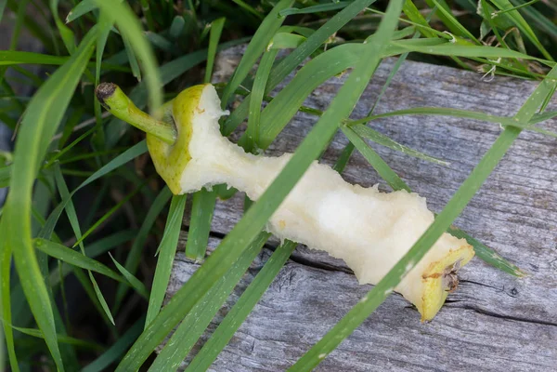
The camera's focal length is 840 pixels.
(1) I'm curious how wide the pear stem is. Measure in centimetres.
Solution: 0.5 cm
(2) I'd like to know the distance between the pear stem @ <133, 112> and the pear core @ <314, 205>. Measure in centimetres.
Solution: 5.4 cm
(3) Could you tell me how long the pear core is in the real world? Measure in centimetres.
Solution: 9.2 cm
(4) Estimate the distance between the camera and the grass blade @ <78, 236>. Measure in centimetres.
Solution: 24.3 cm
